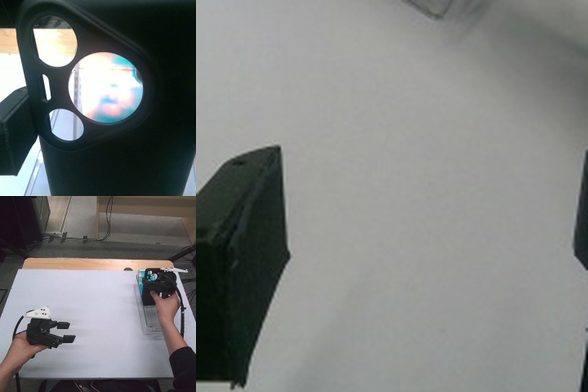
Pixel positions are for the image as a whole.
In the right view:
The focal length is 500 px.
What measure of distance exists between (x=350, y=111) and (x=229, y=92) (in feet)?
0.214

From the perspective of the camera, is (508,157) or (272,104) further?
(508,157)

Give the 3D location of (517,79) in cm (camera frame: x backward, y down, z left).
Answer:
(-35.8, -8.5, -9.1)

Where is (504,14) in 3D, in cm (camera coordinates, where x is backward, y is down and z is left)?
(-40.4, -14.9, -9.2)

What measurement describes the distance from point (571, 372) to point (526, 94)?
0.632ft

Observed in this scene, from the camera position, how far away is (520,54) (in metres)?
0.378

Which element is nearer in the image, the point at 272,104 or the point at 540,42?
the point at 272,104

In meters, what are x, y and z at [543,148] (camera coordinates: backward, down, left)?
(-0.323, -0.031, -0.098)

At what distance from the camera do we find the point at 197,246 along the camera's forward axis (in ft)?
0.232

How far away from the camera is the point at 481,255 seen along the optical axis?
0.252 m

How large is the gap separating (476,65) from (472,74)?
0.014 m

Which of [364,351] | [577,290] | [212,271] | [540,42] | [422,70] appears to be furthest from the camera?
[540,42]

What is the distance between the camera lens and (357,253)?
226 mm

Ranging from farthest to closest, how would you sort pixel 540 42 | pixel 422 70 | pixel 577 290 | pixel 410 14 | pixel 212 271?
pixel 540 42 > pixel 410 14 > pixel 422 70 > pixel 577 290 > pixel 212 271

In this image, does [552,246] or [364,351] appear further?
[552,246]

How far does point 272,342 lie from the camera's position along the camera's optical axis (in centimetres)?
18.9

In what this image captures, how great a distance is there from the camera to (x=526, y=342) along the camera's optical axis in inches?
9.19

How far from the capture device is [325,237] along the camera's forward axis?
0.734ft

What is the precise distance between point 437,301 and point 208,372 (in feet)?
0.528

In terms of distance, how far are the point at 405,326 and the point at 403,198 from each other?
0.221 ft

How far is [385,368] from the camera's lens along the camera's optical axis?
0.201m

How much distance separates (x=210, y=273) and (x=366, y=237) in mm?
161

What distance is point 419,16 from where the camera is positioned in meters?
0.354
